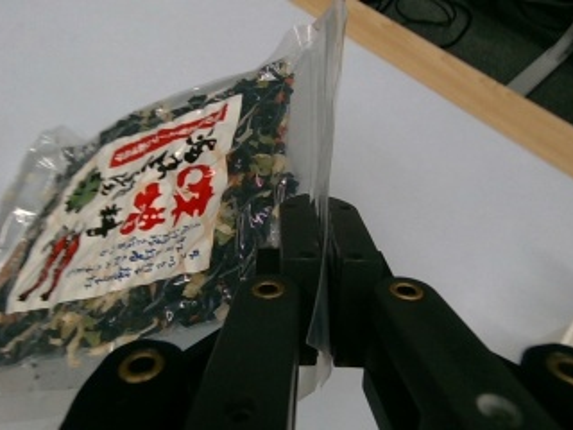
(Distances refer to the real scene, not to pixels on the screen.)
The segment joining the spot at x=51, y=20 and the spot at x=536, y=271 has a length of forty-six centimetres.
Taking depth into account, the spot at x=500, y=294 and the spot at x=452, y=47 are one hundred thirty-four centimetres apart.
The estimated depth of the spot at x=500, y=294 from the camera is twenty-six centimetres.
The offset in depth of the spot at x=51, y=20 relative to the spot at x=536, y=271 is nine centimetres.
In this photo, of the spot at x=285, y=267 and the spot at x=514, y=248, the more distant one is the spot at x=514, y=248.
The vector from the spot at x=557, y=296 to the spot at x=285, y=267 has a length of twenty-six centimetres.
